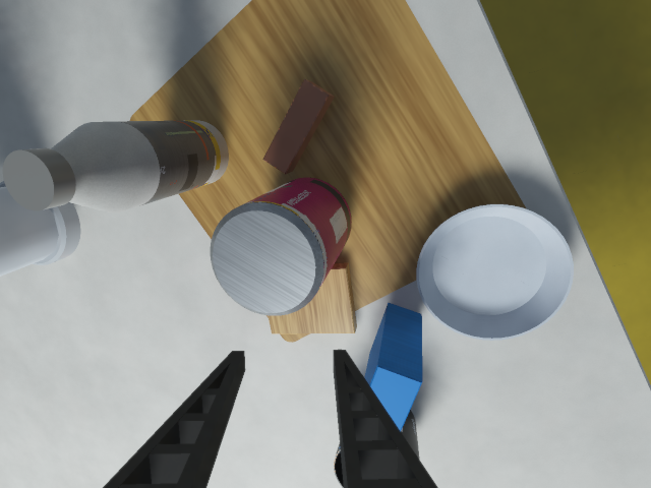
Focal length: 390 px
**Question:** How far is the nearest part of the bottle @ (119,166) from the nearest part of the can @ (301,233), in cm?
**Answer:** 4.9 centimetres

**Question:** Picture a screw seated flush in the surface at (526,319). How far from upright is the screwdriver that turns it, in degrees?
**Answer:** 57°

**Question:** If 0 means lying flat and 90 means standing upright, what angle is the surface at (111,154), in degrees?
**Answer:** 66°

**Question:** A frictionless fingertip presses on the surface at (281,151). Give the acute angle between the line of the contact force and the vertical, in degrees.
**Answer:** 0°

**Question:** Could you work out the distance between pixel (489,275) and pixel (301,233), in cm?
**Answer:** 17.2 centimetres

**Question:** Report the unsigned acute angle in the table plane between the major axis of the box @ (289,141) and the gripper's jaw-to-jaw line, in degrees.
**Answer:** 59°

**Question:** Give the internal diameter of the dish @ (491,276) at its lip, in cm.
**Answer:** 10.6 centimetres

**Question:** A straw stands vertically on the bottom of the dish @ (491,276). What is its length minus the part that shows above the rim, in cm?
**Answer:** 1.7 centimetres

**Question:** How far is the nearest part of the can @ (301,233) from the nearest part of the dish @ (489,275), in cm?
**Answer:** 5.8 centimetres

